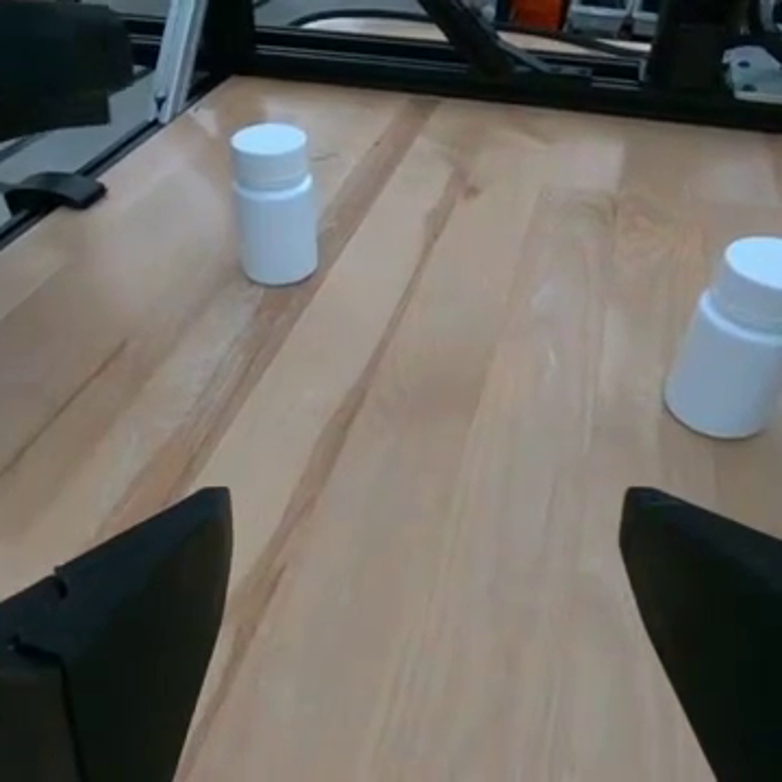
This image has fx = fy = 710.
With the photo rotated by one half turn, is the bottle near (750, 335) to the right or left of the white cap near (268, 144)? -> left
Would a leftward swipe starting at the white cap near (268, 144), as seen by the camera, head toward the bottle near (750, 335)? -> no
